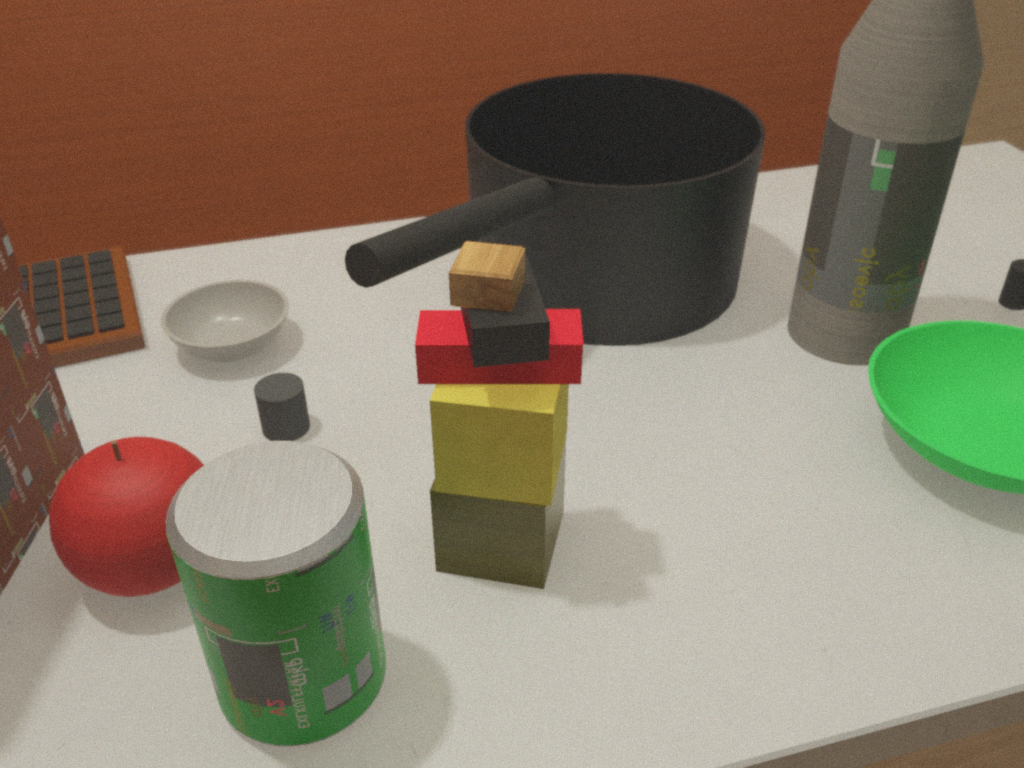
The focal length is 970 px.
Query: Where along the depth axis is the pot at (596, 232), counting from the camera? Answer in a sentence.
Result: Relative to the camera, the pot at (596, 232) sits at a depth of 59.0 cm.
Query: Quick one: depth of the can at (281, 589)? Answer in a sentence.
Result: In camera coordinates, the can at (281, 589) has a depth of 34.6 cm.
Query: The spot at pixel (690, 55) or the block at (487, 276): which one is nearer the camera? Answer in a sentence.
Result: Out of the spot at pixel (690, 55) and the block at (487, 276), closest to the camera is the block at (487, 276).
